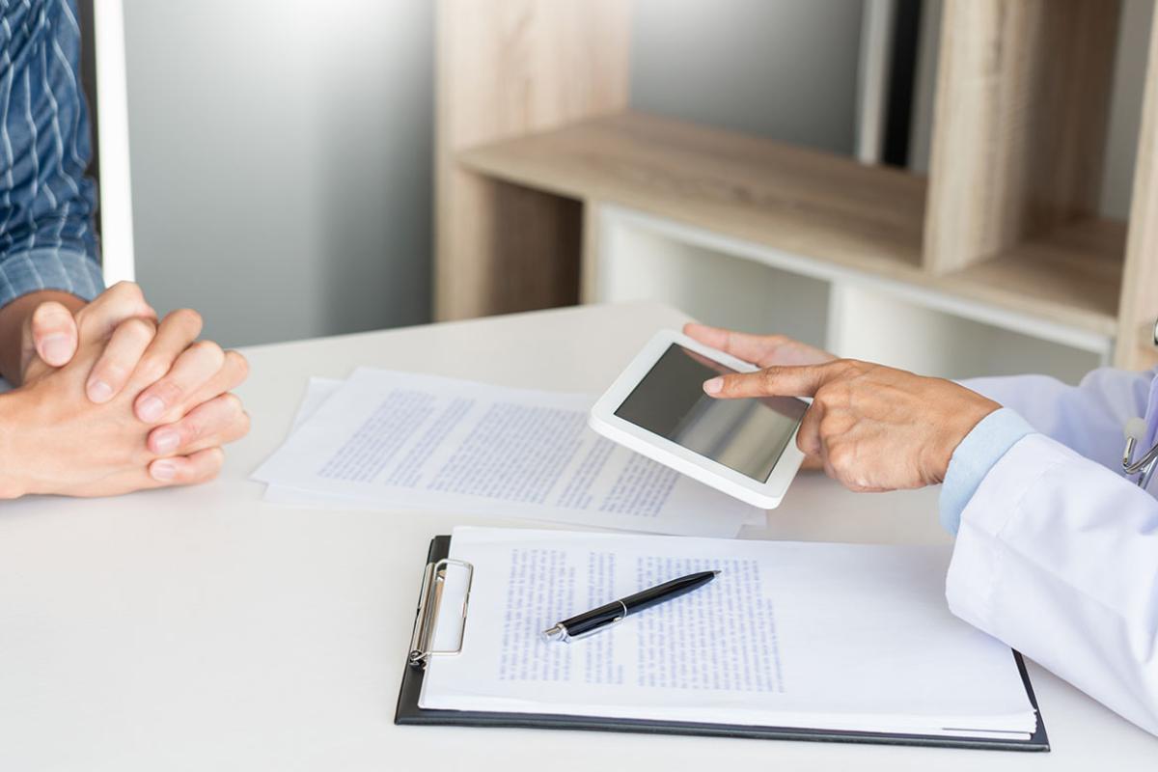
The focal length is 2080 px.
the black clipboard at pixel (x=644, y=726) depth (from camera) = 98.8 cm.
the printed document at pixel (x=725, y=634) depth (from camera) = 105.3 cm.
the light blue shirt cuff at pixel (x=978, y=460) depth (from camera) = 107.8 cm.
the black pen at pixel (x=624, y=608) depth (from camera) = 106.0 cm.
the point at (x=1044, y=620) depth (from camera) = 104.0 cm.
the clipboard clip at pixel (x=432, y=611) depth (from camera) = 107.1 cm.
